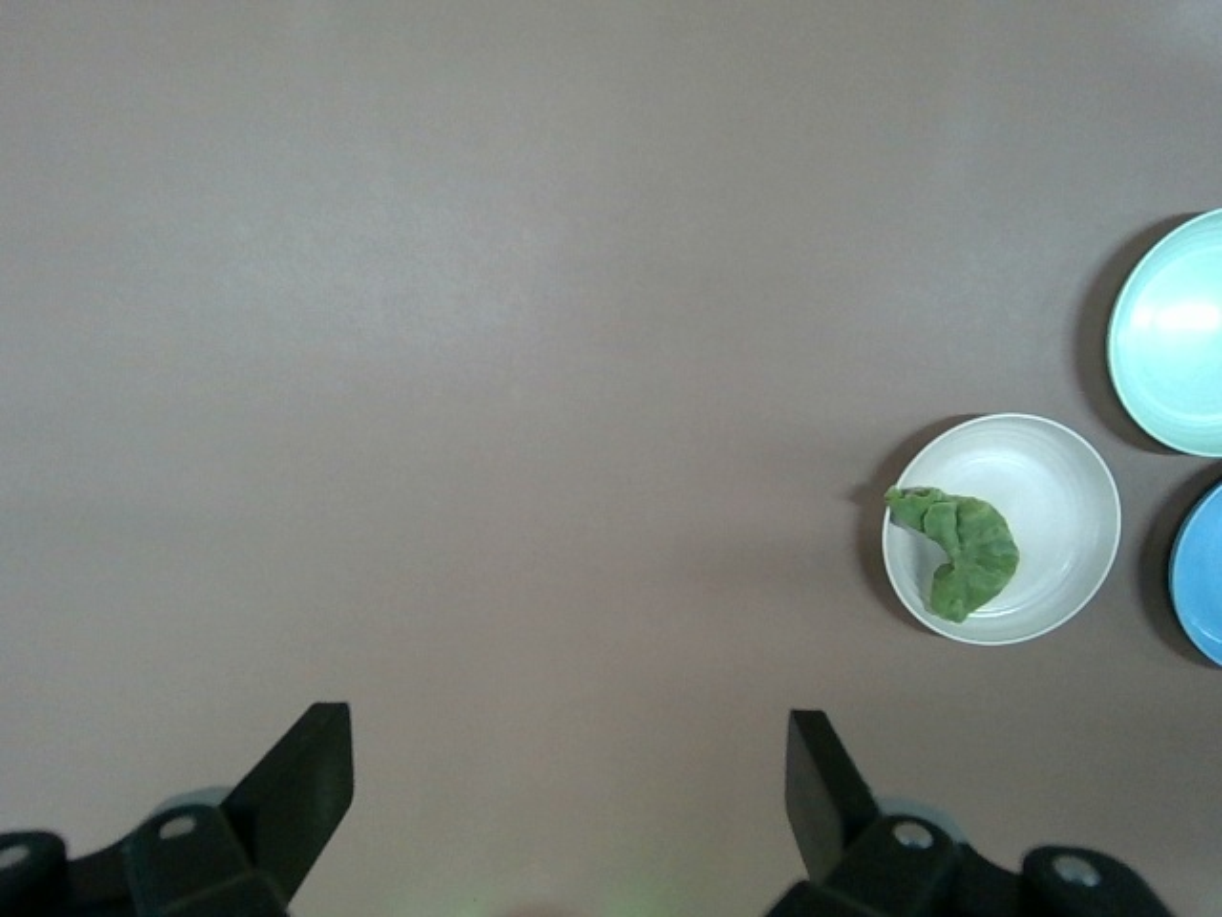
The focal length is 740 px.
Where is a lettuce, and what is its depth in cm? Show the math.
Pixel: (959, 547)
Edge pixels: (934, 488), (984, 602)
Size in pixels = sqrt((984 - 934)**2 + (602 - 488)**2) = 124 px
Actual size ~ 10.9 cm
Distance from the camera = focal length * actual size / size in pixels = 740 * 10.9 / 124 = 65.0 cm
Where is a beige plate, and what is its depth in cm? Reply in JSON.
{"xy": [1070, 488], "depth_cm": 61.5}
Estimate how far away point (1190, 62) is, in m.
0.575
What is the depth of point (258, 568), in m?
0.650
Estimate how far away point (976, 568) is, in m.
0.613
